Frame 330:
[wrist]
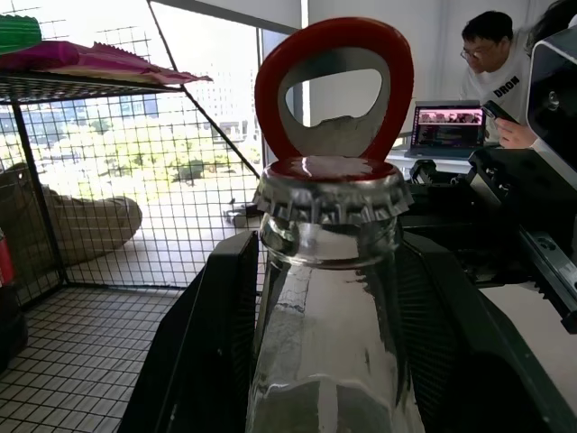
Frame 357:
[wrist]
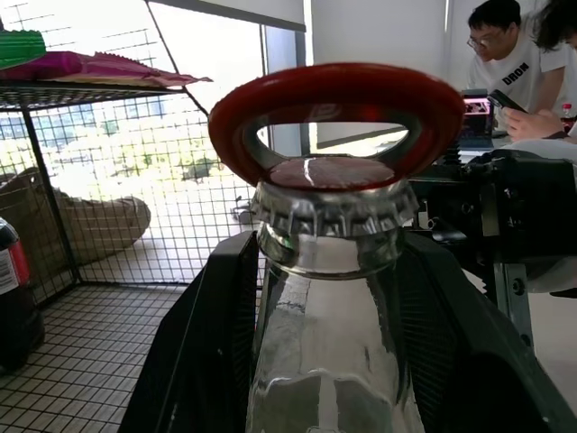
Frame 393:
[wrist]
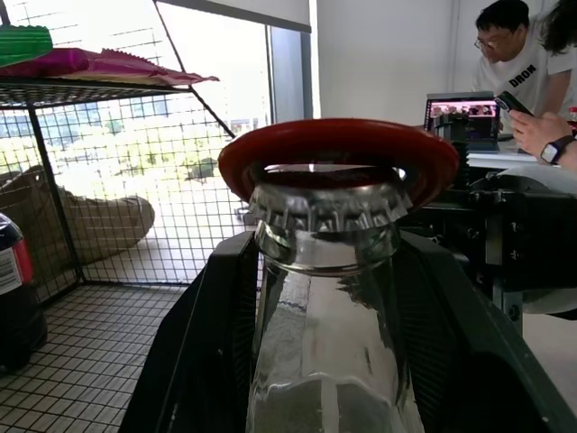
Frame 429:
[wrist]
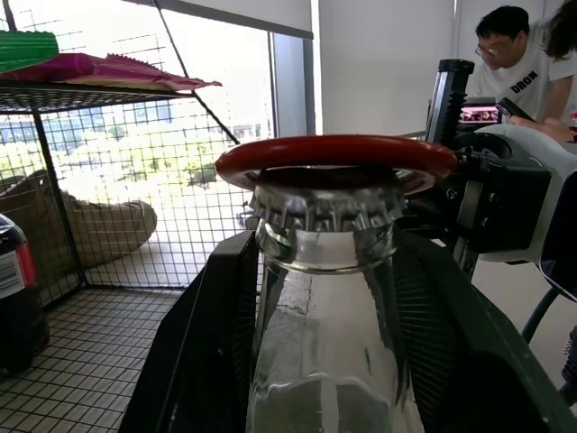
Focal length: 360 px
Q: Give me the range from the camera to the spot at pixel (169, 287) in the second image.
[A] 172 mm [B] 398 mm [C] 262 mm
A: [B]
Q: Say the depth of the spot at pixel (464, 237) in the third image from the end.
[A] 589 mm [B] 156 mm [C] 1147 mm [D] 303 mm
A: [B]
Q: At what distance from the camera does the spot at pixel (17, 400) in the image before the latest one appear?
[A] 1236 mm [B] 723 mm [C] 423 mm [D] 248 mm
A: [D]
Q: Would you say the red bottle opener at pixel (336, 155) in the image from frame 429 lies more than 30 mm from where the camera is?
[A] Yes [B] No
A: [A]
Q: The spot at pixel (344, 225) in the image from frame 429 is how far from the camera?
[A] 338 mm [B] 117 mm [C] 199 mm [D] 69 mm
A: [D]
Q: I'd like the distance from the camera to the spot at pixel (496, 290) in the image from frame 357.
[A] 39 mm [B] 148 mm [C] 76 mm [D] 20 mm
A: [B]
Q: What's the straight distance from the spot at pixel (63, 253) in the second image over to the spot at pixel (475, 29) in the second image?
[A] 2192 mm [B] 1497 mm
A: [B]
